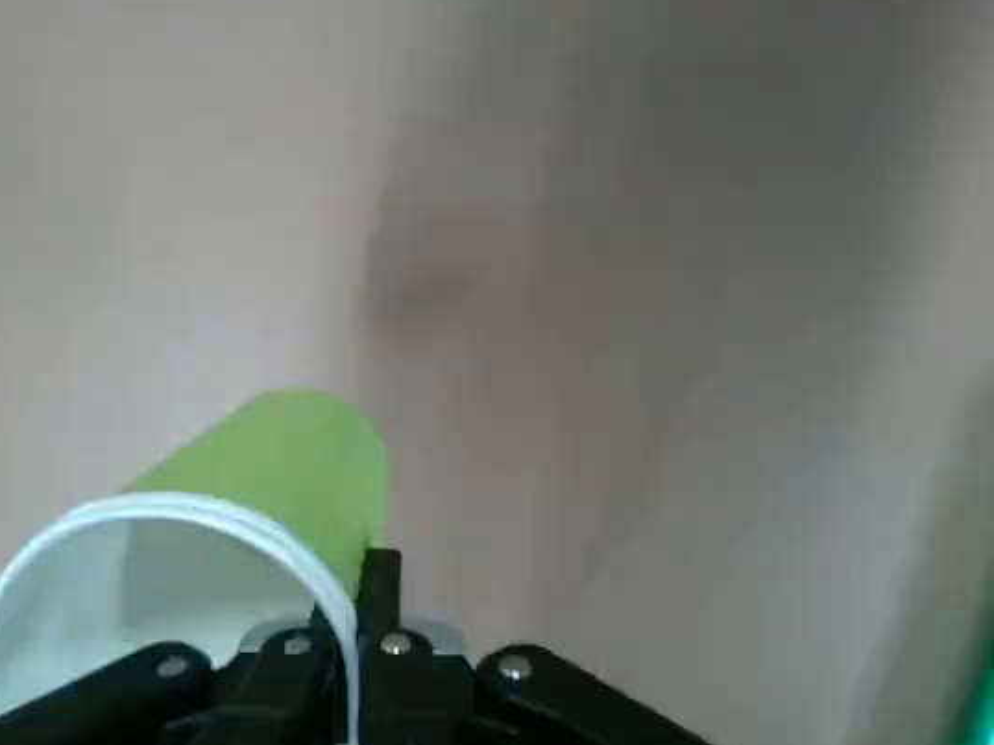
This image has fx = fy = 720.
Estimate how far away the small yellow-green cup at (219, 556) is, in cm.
12.2
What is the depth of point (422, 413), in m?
0.330
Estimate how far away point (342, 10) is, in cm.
30.2
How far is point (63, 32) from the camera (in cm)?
30.5
